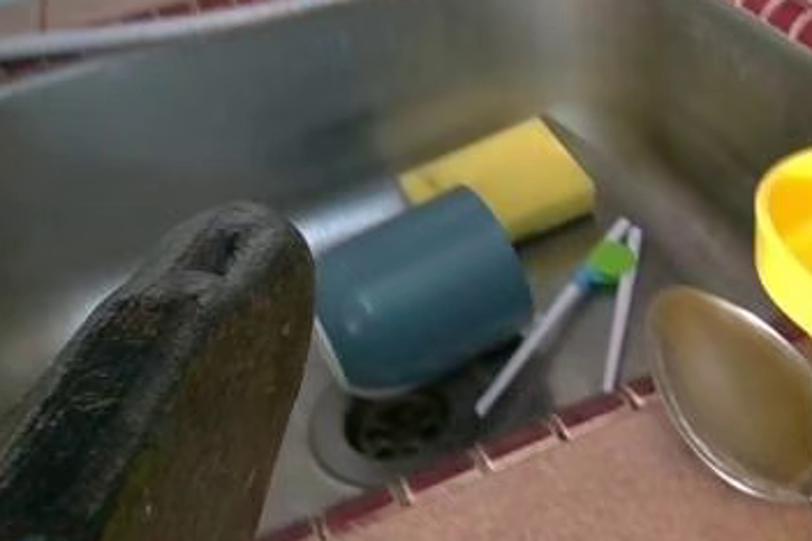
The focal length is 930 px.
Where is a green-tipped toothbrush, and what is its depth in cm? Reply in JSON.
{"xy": [574, 299], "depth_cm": 48.0}
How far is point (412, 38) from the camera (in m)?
0.502
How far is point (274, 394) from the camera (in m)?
0.091
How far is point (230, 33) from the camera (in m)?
0.461
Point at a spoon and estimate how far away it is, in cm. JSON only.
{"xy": [736, 394], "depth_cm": 21.0}
